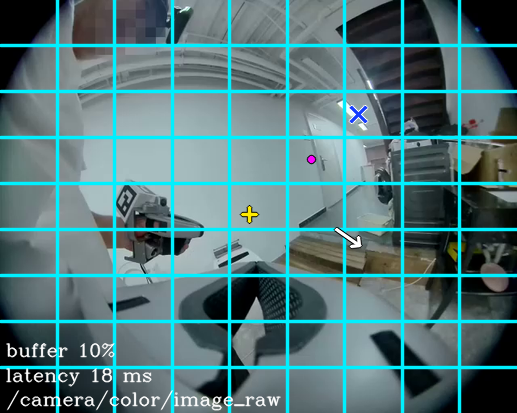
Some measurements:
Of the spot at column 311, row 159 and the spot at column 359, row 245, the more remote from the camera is the spot at column 311, row 159.
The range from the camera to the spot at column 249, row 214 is 1.32 m.
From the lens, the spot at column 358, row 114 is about 2.84 m away.
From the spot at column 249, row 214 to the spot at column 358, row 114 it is 4.95 m.
